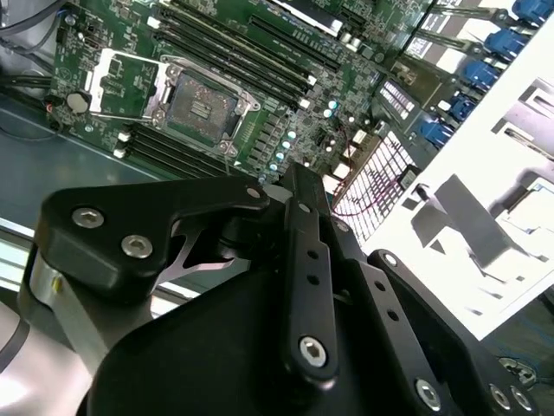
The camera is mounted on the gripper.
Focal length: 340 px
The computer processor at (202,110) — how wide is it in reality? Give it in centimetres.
6.7 centimeters
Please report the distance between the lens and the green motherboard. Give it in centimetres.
32.8 centimeters
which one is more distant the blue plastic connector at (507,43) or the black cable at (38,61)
the black cable
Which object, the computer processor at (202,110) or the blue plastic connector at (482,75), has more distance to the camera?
the computer processor
